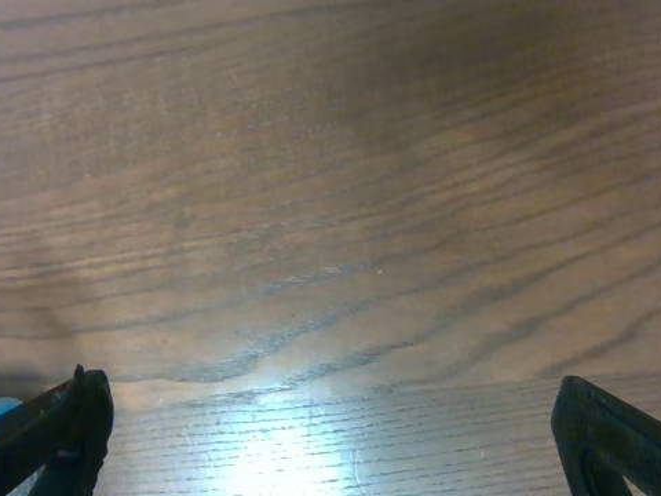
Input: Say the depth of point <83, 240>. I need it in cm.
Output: 24.9 centimeters
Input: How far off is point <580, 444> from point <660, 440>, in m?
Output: 0.021 meters
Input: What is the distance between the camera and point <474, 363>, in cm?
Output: 21.5 centimeters
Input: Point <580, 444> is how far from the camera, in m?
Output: 0.086 meters
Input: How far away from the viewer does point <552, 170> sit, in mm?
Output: 207 millimeters
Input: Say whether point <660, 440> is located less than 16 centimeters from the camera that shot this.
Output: Yes
